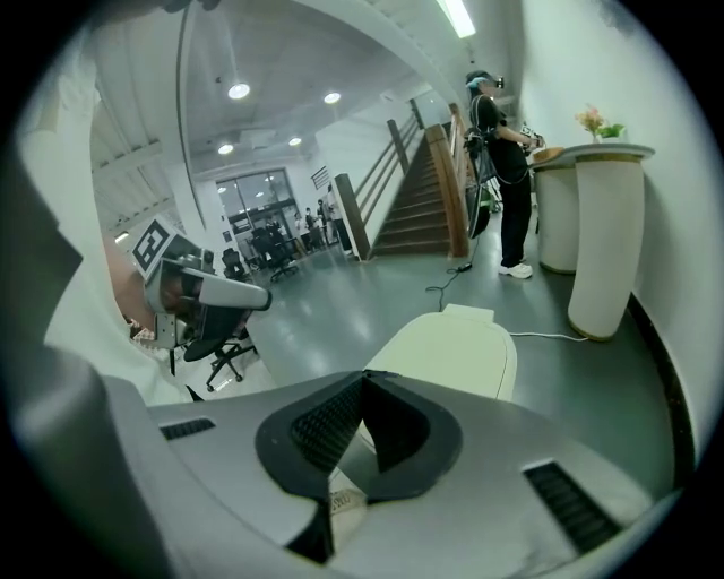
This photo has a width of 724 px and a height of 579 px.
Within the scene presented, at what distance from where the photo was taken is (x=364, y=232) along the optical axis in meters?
2.52

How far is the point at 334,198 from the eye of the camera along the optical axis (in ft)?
9.07

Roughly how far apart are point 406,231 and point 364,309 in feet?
5.15

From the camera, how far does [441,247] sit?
6.217ft

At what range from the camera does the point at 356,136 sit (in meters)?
2.45

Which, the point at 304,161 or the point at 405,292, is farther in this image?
the point at 304,161

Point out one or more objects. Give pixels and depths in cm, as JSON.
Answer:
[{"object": "lid", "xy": [458, 347], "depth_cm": 24.7}]

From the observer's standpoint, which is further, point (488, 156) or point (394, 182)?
point (394, 182)

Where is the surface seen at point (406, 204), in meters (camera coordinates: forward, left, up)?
(2.791, -0.801, 1.410)

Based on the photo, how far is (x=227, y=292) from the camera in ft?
0.50

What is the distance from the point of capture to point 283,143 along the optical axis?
5251 millimetres

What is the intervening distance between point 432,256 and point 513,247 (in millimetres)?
947

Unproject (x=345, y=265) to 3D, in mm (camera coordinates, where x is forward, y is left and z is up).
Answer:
(2702, 250, 303)

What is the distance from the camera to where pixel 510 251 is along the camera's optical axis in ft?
3.46

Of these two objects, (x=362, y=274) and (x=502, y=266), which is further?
(x=362, y=274)

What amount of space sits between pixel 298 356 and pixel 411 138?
16.861ft

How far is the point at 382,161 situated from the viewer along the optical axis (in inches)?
113.83

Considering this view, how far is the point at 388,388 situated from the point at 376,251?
2.61 m
